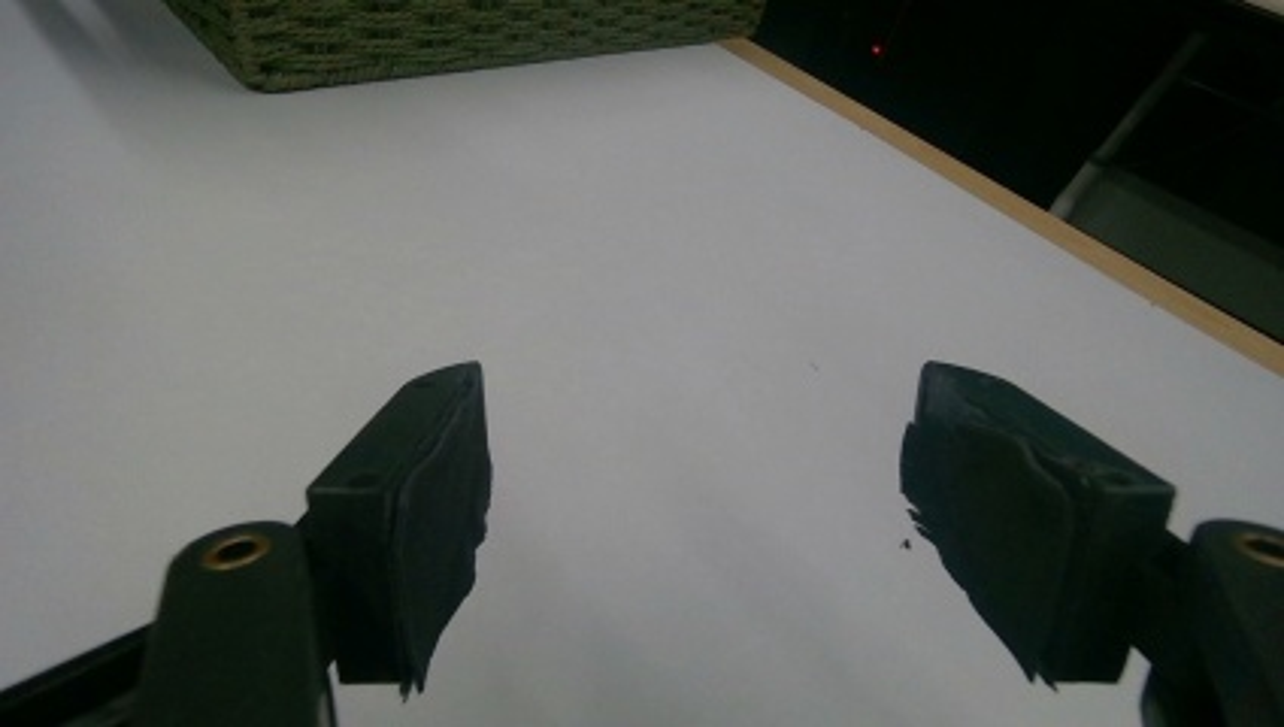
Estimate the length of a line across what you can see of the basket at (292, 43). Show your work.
Physical span ≈ 29.1 cm
Edges: (204, 45), (685, 45)
Span in the image = 685 - 204 = 481 px
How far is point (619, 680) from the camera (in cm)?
15.3
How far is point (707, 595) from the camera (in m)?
0.174
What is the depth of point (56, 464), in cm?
15.7
